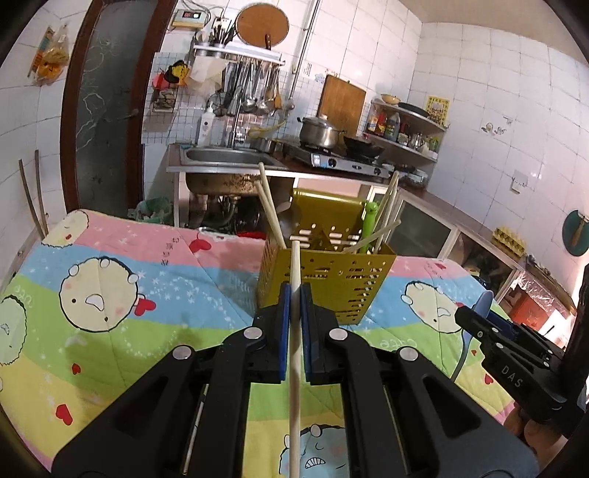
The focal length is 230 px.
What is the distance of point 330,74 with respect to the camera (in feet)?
4.679

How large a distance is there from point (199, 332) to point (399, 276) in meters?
0.391

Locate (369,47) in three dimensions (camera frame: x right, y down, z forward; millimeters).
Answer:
(660, -1638, 1409)

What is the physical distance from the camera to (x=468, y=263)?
1.266 metres

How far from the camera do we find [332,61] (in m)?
1.369

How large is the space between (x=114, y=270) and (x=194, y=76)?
1.142 m

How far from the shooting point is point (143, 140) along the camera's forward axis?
1.092 meters

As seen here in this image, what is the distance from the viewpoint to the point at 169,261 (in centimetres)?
32.8

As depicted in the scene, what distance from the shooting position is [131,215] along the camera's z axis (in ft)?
3.516

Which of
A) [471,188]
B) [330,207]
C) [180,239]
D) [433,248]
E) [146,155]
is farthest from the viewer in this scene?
[471,188]

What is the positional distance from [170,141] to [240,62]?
65.9cm

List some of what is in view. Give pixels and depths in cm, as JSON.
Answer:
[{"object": "green-handled utensil", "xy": [370, 221], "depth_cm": 30.4}, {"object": "yellow utensil caddy", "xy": [328, 279], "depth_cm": 25.7}, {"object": "cartoon-print quilt", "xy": [110, 313], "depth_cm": 21.0}, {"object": "single pale chopstick", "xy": [295, 331], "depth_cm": 10.8}]

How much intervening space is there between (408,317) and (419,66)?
8.561ft

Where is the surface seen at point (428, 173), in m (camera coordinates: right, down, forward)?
(1.271, -0.579, 1.840)

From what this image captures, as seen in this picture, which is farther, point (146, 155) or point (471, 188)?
point (471, 188)

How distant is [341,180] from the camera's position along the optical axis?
4.109 feet

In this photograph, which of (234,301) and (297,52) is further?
(297,52)

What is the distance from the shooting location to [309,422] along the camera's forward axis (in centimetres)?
17.4
